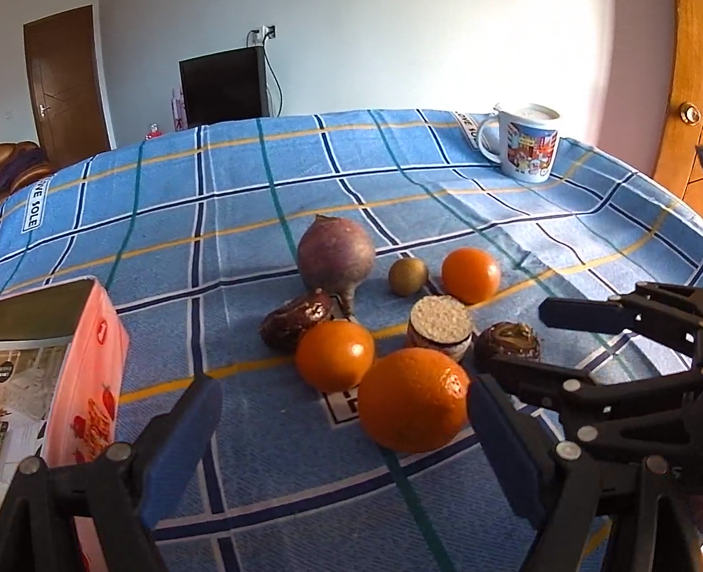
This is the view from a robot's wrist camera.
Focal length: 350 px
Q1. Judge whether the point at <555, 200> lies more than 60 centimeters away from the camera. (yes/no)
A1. No

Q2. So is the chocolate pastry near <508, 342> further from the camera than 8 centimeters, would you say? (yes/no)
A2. Yes

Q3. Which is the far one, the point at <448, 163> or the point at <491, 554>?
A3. It's the point at <448, 163>.

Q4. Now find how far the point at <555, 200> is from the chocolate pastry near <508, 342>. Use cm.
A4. Around 30.4 centimeters.

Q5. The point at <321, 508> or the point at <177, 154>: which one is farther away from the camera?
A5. The point at <177, 154> is further away.

